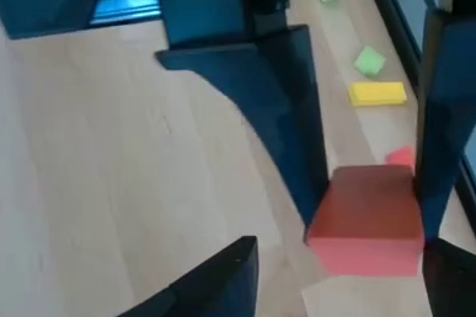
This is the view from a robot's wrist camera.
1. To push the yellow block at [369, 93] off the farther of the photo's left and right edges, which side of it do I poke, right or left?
right
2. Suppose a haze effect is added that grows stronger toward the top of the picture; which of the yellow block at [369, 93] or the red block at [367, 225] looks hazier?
the yellow block
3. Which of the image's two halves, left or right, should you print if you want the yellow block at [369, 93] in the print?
right
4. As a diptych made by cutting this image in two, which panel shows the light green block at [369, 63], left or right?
right
